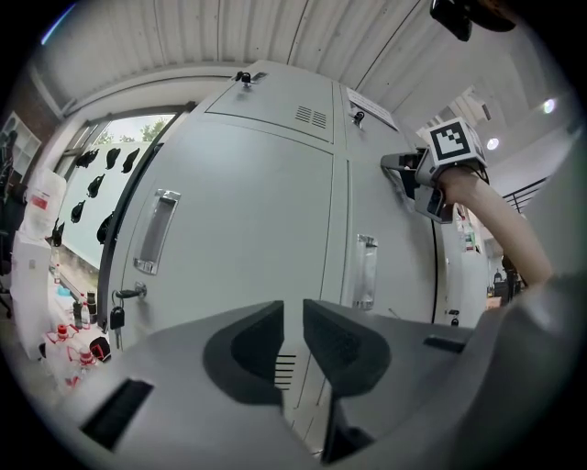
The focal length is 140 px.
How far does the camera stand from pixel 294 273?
16.3cm

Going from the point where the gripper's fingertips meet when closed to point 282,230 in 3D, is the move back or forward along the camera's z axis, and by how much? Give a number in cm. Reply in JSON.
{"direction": "forward", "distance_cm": 6.1}

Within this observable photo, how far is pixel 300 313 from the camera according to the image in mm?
154

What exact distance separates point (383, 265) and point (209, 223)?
0.849 feet

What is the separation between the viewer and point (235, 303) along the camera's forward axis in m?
0.138

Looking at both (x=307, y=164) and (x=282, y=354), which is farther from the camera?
(x=307, y=164)

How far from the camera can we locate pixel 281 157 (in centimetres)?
19.7

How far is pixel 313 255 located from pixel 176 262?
6.52 inches

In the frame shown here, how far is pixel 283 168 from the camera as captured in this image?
193 mm

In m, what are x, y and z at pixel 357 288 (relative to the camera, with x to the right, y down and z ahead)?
(0.088, 0.075, 0.177)

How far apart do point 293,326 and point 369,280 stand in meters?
0.124

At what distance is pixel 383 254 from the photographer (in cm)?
20.4

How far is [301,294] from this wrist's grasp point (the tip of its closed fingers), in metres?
0.053

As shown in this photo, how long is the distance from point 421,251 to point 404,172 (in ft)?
0.569

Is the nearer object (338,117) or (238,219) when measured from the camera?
(238,219)

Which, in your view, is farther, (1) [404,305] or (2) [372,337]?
(1) [404,305]

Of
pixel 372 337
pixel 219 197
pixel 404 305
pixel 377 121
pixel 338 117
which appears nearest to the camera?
pixel 372 337

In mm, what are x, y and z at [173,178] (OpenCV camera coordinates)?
(-165, -77, 146)

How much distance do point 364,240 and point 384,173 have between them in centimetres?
17.9

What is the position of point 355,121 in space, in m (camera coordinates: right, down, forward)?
(0.160, -0.296, 0.284)

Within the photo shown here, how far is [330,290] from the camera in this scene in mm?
170

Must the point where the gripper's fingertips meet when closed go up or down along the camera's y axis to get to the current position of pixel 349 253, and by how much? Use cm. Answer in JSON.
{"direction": "up", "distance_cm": 2.7}

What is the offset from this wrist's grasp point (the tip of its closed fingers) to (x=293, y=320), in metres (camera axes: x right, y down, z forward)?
(-0.008, 0.049, 0.040)

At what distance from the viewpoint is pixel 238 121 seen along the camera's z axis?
194mm

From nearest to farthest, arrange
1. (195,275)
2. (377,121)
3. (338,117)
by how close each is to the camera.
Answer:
(195,275), (338,117), (377,121)

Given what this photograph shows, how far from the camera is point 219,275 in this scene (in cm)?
14.1

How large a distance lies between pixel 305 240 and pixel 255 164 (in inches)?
5.06
